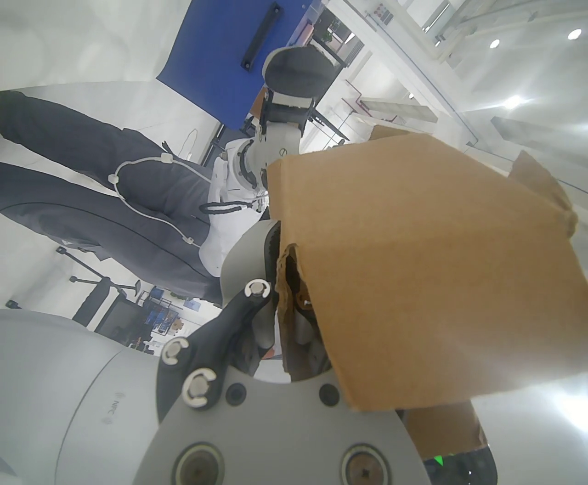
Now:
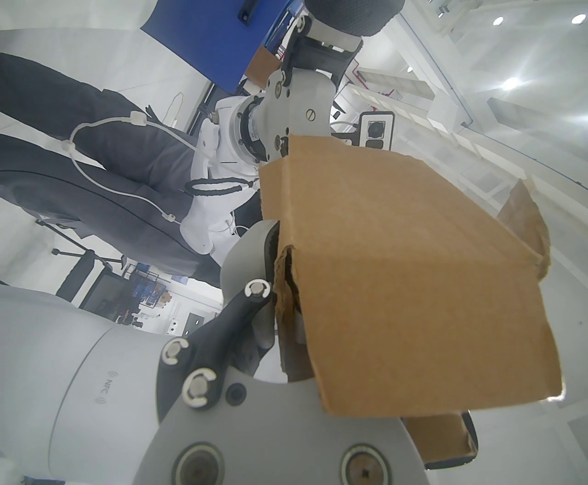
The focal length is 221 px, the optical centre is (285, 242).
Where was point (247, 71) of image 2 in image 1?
[252, 110]
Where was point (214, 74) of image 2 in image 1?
[221, 115]
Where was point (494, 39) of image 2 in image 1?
[492, 61]
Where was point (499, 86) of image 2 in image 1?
[501, 104]
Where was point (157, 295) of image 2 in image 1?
[169, 322]
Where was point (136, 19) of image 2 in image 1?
[152, 71]
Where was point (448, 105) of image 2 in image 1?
[451, 127]
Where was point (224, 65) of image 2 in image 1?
[231, 107]
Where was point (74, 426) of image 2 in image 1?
[81, 445]
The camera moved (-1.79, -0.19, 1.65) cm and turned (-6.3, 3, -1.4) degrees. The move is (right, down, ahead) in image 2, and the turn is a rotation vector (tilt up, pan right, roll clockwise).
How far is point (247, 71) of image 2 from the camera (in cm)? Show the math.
In image 1: (252, 110)
Lens distortion: small
Without the rotation = (252, 110) rotated by (6.3, -3, 1.4) degrees = (241, 72)
Disparity in x = 241 - 247 = -6 px, too small to triangulate
Estimated depth ≈ 64.3 cm
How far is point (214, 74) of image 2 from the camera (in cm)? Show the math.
In image 1: (221, 115)
Lens distortion: too large to triangulate
Estimated depth ≈ 49.0 cm
